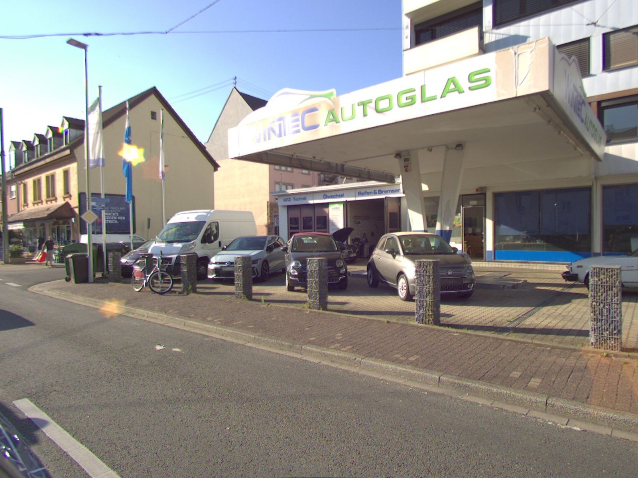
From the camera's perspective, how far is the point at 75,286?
43.7 feet

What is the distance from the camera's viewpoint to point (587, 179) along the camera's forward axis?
14.2 meters

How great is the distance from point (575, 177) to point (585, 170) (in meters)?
0.39

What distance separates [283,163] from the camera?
41.2 feet

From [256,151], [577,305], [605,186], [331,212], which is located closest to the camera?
[577,305]

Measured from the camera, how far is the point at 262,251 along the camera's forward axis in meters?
12.9

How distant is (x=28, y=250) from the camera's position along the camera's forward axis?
30.7 m

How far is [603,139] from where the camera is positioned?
1336 centimetres

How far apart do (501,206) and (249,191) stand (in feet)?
101

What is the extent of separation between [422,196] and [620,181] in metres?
7.34

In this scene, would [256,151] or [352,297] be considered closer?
[352,297]

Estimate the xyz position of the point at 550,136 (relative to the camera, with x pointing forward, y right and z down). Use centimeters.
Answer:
(1088, 636, -274)

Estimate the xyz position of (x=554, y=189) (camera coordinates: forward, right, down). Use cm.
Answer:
(1503, 890, -182)

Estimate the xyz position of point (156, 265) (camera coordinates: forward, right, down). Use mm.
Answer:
(10998, -4491, 718)

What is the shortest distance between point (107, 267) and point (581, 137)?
1476 centimetres

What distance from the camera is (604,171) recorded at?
43.9 ft

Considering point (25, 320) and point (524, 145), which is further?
point (524, 145)

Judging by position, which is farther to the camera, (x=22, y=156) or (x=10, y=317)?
(x=22, y=156)

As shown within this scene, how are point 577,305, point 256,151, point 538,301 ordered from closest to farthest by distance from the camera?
point 577,305 → point 538,301 → point 256,151

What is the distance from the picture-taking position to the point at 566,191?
14789mm

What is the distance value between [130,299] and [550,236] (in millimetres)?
14533

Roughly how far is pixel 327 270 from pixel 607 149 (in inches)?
453

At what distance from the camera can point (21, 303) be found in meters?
10.6
